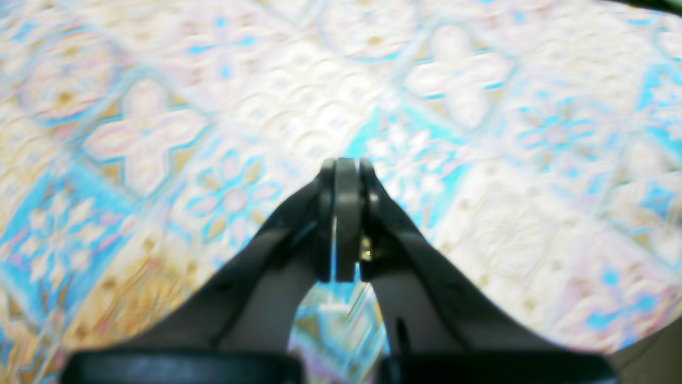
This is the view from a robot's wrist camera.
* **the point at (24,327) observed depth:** 18.2 cm
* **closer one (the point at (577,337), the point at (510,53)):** the point at (577,337)
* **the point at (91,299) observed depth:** 18.7 cm
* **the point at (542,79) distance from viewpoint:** 23.0 cm
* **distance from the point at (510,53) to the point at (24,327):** 40.0 cm
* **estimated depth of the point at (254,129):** 21.6 cm
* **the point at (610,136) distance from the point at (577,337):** 15.0 cm
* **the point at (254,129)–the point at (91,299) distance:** 15.6 cm
